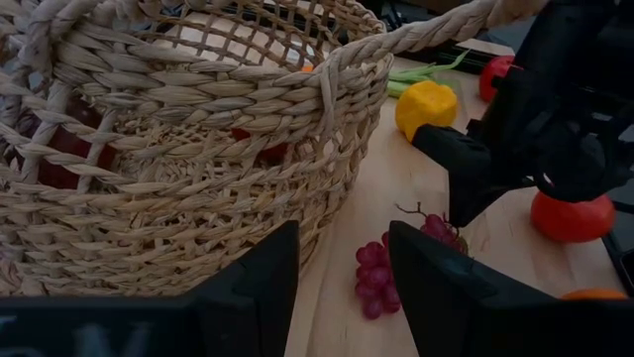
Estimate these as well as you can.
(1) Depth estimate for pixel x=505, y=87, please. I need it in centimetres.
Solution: 26 cm, roughly.
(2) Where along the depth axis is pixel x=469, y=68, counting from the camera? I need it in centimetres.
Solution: Somewhere near 67 cm.
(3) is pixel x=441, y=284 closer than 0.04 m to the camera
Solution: no
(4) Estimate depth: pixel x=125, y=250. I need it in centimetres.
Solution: The camera is 18 cm from pixel x=125, y=250.
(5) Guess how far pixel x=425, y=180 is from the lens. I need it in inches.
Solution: About 17 in from the camera.
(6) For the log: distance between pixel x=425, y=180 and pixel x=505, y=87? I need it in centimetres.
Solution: About 19 cm apart.
